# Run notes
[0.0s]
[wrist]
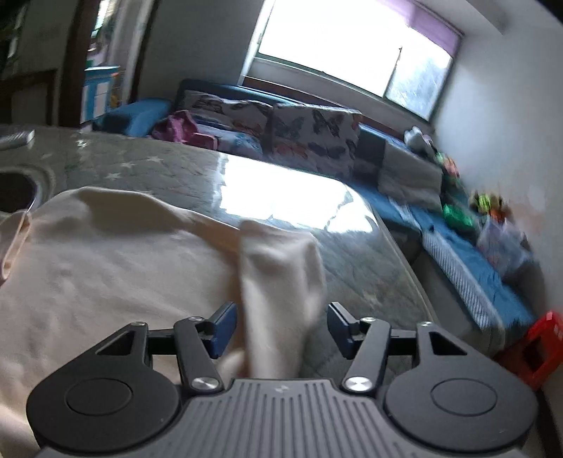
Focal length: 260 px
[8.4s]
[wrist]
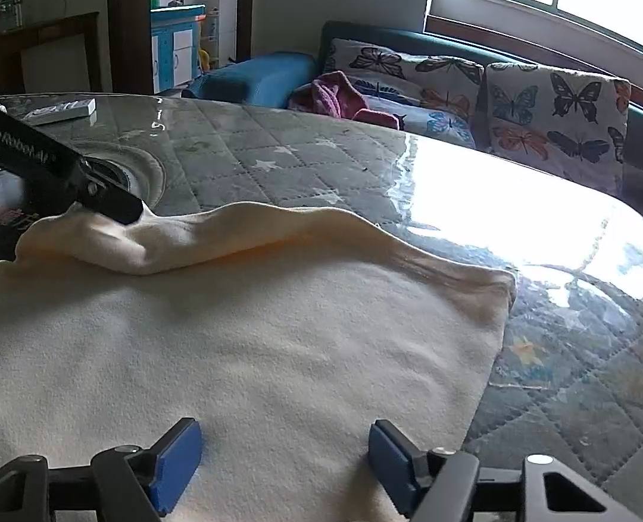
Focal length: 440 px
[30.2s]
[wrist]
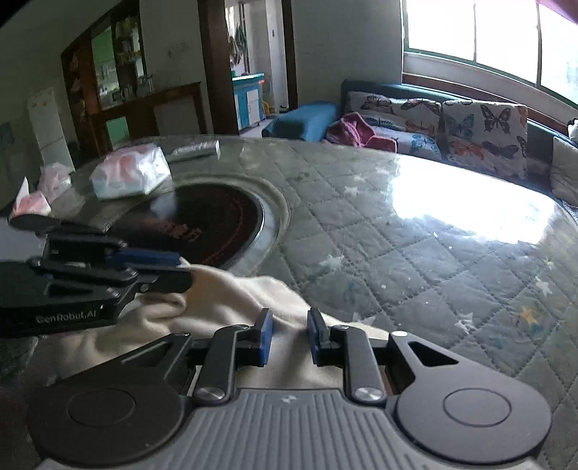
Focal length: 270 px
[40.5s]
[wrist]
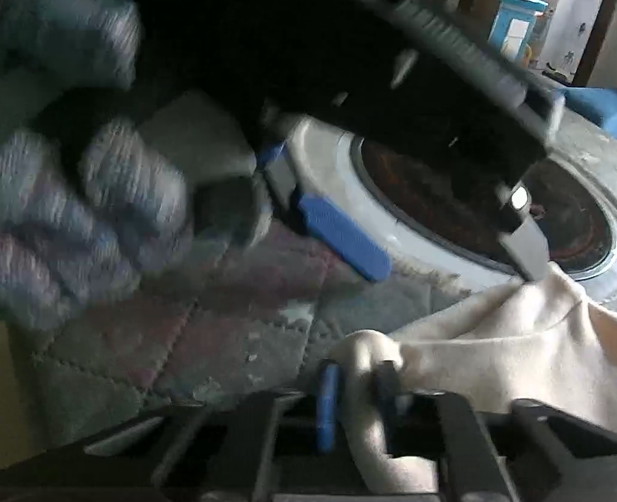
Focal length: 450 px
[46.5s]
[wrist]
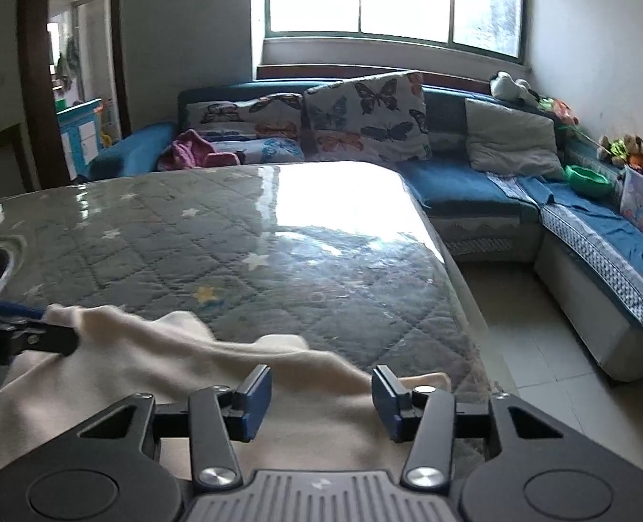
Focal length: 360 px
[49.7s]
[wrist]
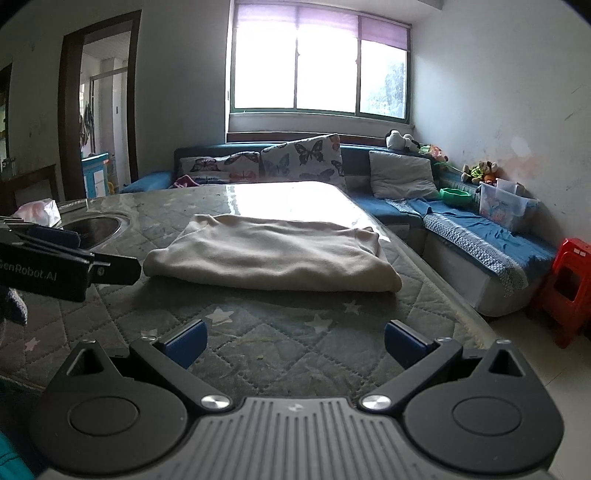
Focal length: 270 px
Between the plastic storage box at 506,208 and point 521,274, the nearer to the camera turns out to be point 521,274.
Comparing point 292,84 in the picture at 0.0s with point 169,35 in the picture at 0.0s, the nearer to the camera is point 169,35 in the picture at 0.0s.
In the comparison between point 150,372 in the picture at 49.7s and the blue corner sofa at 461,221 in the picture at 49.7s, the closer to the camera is point 150,372 in the picture at 49.7s.
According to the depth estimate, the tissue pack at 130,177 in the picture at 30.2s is 1 foot from the camera.
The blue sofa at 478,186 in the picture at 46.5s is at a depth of 5 feet.
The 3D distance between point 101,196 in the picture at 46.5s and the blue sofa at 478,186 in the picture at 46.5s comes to 5 feet.
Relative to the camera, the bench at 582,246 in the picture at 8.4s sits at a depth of 1 foot.
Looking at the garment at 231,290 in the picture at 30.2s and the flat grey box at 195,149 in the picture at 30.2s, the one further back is the flat grey box.
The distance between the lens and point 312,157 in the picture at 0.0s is 5 feet.
